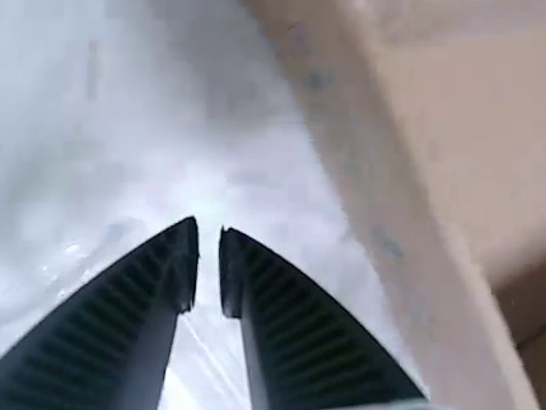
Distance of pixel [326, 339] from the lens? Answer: 4.0 inches.
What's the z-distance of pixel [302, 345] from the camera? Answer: 4.0 inches.
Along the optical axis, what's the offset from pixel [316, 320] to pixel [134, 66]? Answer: 1.4 inches.
